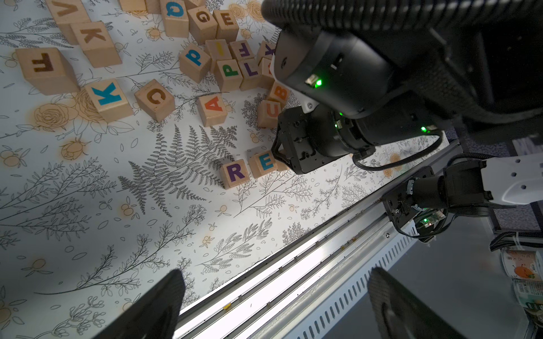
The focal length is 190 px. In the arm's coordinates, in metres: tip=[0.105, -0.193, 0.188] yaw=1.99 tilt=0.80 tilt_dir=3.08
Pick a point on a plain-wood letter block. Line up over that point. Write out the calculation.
Plain-wood letter block: at (155, 100)
Where the gripper would land: (216, 237)
Gap right in the picture: about -0.083 m
Gap up in the picture: about 0.150 m
Picture right, in the arm's axes = (cos(yaw), sin(yaw)) = (cos(1.99), sin(1.99)) = (-0.407, 0.913)
Picture up, in the arm's axes = (-sin(yaw), cos(yaw)) = (-0.913, -0.407)
Move = gap right * picture right + gap up * picture up = -0.083 * (-0.407, 0.913) + 0.150 * (-0.913, -0.407) = (-0.103, -0.137) m
Target = tip + move = (0.105, -0.193) + (-0.103, -0.137) = (0.002, -0.330) m
Length of the move = sqrt((-0.103)^2 + (-0.137)^2) = 0.171 m
Lined up already (within 0.02 m)? 0.171 >= 0.02, so no
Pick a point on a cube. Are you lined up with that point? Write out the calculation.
Cube: at (104, 92)
Where the gripper would land: (216, 237)
Gap right in the picture: about -0.130 m
Gap up in the picture: about 0.148 m
Picture right, in the arm's axes = (cos(yaw), sin(yaw)) = (cos(1.99), sin(1.99)) = (-0.407, 0.913)
Picture up, in the arm's axes = (-sin(yaw), cos(yaw)) = (-0.913, -0.407)
Move = gap right * picture right + gap up * picture up = -0.130 * (-0.407, 0.913) + 0.148 * (-0.913, -0.407) = (-0.082, -0.179) m
Target = tip + move = (0.105, -0.193) + (-0.082, -0.179) = (0.023, -0.372) m
Length of the move = sqrt((-0.082)^2 + (-0.179)^2) = 0.197 m
Lined up (within 0.02 m)? 0.197 >= 0.02, so no
